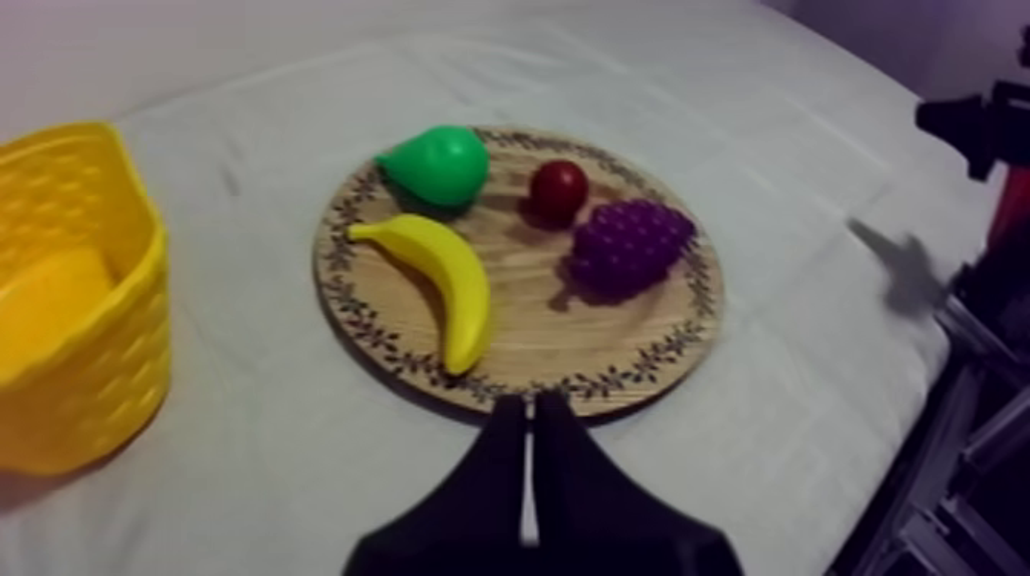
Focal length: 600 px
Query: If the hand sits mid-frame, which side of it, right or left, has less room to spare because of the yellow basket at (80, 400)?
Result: left
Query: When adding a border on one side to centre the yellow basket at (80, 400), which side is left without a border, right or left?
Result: right
